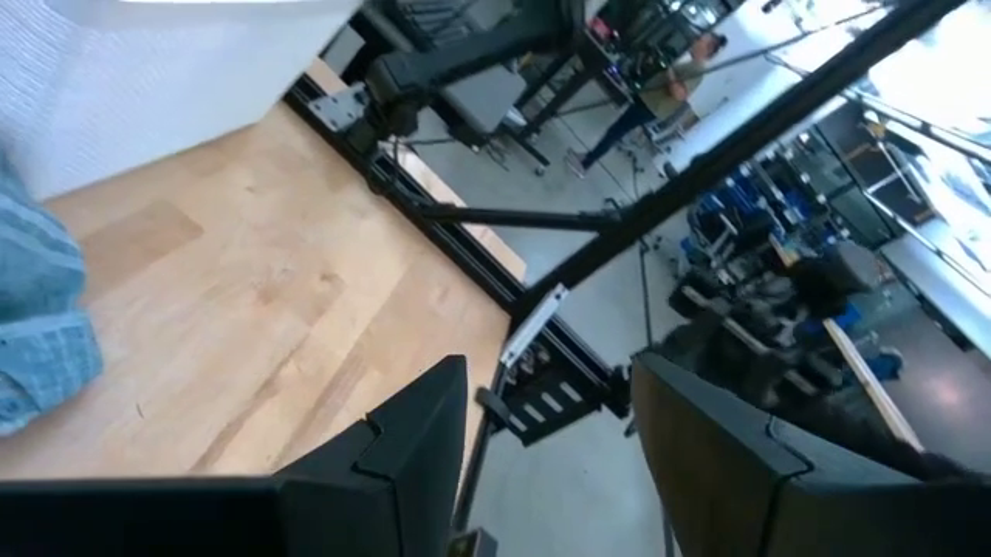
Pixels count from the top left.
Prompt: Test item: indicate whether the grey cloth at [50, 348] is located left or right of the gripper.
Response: Left!

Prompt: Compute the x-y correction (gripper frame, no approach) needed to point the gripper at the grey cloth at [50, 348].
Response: 28.6 cm to the left and 8.6 cm down.

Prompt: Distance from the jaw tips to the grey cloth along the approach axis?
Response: Approx. 17.5 cm.

